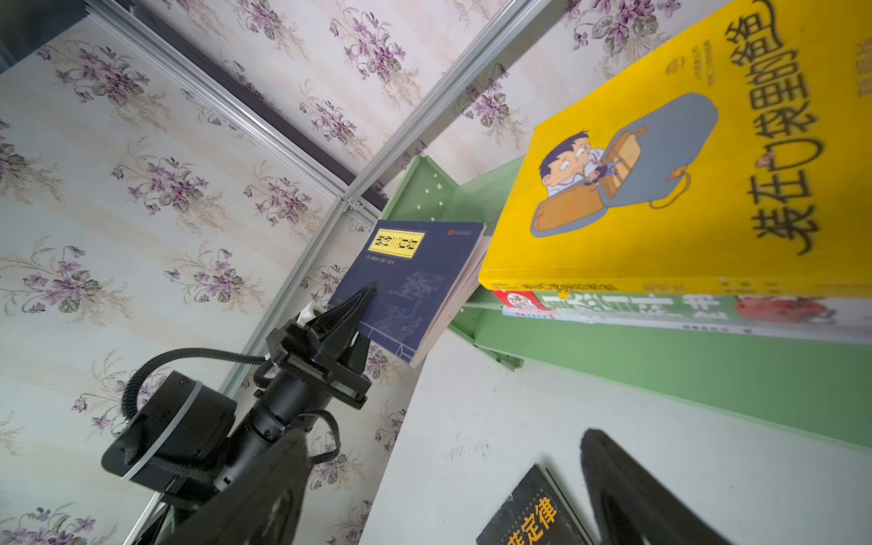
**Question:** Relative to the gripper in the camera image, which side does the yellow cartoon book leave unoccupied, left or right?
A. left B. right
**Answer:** A. left

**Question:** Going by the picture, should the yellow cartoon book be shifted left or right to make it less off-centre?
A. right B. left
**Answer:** B. left

